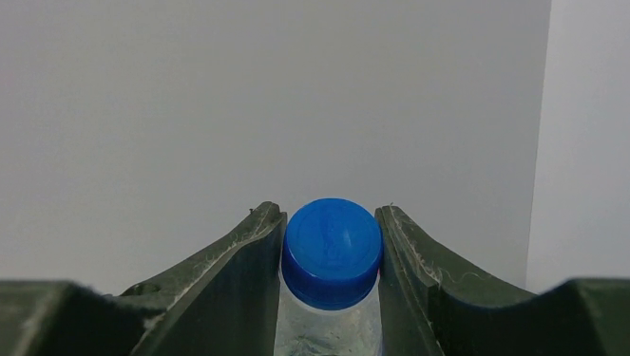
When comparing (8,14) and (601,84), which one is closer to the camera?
(8,14)

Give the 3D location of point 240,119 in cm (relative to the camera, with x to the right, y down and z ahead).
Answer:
(-6.4, -5.1, 36.1)

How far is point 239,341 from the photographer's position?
80mm

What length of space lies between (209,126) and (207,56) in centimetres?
6.0

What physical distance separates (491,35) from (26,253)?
47.0cm

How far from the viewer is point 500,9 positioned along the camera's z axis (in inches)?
15.28

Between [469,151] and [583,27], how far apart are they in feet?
0.54

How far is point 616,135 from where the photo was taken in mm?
379

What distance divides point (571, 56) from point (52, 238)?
0.52 m

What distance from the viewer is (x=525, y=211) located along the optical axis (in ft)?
1.75

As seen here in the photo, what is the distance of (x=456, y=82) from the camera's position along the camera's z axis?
1.343 ft

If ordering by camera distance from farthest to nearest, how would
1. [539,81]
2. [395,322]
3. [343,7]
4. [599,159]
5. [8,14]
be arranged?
[539,81], [599,159], [343,7], [8,14], [395,322]

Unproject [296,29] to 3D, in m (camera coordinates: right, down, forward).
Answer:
(-0.015, -0.123, 0.339)

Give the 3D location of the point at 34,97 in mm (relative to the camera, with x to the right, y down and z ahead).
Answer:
(-203, -59, 306)

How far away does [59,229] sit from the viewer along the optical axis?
0.36 metres

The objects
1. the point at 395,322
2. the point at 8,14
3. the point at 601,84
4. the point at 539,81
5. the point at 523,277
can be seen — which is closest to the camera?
the point at 395,322

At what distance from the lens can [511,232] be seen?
0.54 m

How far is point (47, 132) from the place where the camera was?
1.051ft

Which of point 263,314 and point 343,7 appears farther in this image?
point 343,7

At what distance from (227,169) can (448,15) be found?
0.822ft

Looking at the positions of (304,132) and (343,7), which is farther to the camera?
(304,132)

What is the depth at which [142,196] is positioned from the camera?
36.7 centimetres

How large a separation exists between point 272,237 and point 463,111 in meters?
0.37
